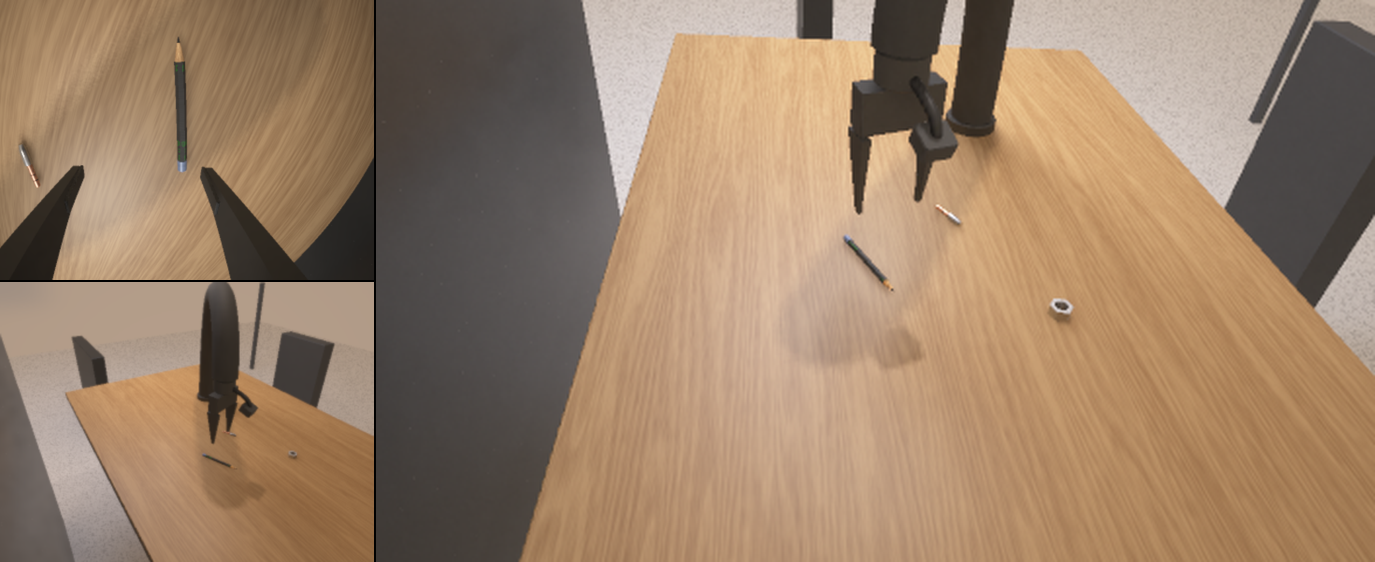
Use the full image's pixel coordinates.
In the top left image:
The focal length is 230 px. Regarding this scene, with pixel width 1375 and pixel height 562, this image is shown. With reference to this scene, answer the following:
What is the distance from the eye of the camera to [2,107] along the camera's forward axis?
0.172m

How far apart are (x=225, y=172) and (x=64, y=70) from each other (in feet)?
0.629

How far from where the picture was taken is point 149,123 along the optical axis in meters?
0.205

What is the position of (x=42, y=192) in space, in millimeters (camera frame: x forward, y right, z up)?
(220, -165, -64)

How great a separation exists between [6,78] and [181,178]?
20.7cm

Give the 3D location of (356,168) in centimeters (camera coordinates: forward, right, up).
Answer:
(28.4, 26.6, -4.6)

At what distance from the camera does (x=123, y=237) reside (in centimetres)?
26.4

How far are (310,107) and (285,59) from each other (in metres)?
0.064

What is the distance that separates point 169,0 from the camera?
162 mm

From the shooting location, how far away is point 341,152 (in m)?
0.263

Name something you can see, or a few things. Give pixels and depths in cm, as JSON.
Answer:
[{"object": "pencil", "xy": [181, 108], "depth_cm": 19.5}, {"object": "plug", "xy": [28, 162], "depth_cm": 19.3}]

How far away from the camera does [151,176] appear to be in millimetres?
229

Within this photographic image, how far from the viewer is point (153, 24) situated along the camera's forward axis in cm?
16.9

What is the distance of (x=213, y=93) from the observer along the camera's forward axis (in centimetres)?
20.3
